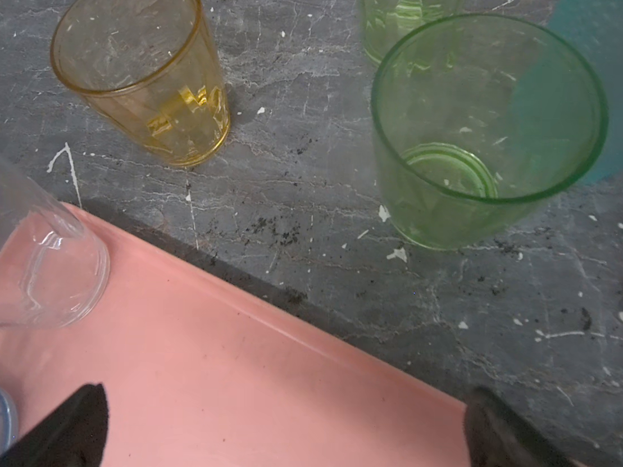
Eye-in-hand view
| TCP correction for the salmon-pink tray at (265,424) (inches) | 0.3 to the left; 3.9 down |
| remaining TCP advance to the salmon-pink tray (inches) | 2.3 |
